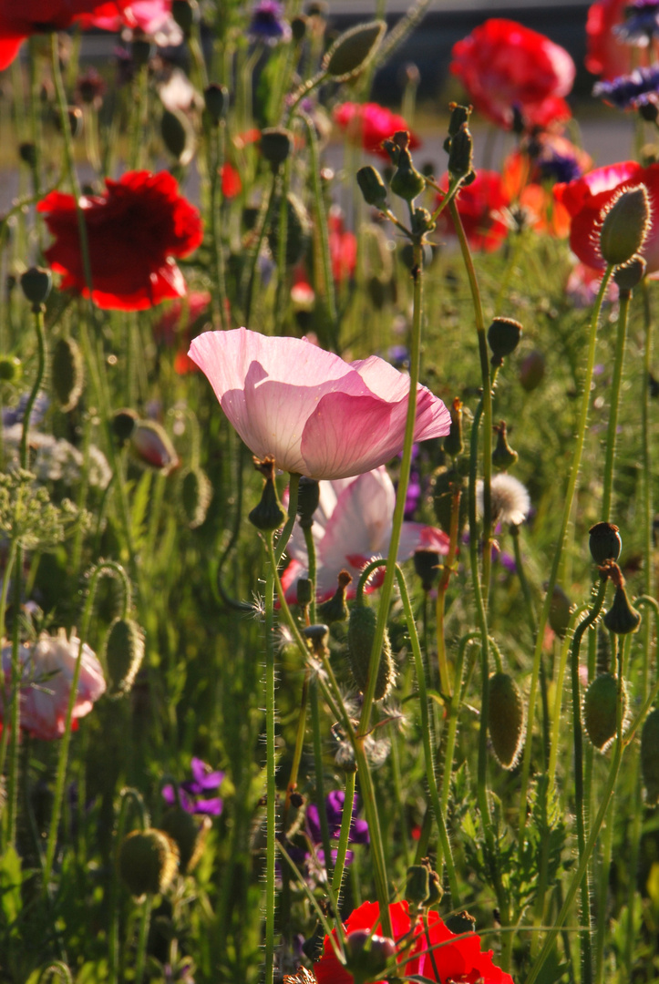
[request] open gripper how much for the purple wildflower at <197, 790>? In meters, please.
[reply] 0.022 m
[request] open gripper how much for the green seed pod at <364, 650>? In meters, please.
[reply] 0.010 m
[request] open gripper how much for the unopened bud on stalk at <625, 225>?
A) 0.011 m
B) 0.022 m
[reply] A)
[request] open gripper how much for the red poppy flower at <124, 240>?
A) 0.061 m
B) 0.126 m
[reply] A)
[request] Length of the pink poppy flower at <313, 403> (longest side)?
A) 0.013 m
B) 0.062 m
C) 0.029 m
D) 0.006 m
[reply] B)
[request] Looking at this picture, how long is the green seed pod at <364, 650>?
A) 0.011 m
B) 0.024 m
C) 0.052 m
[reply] B)
